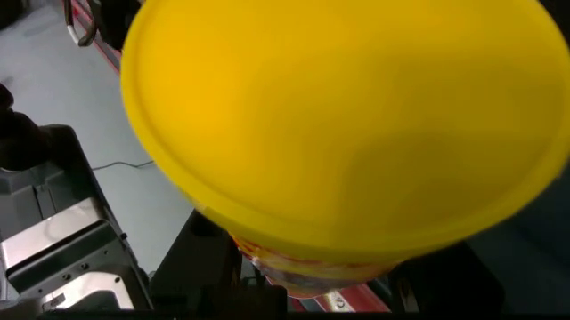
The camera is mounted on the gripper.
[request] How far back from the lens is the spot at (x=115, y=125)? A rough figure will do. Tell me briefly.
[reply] It's 1597 mm away.
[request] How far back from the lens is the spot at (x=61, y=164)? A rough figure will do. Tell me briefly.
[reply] It's 510 mm away.
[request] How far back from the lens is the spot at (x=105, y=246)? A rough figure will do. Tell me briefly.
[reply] It's 459 mm away.
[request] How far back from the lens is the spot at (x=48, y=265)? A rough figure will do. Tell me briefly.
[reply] It's 433 mm away.
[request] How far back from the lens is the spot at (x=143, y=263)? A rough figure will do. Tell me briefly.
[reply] It's 1232 mm away.
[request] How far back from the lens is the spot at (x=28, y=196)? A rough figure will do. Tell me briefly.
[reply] It's 476 mm away.
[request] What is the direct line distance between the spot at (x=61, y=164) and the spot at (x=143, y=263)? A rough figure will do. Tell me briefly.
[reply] roughly 862 mm
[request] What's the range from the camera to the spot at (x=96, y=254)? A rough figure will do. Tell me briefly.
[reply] The depth is 453 mm.
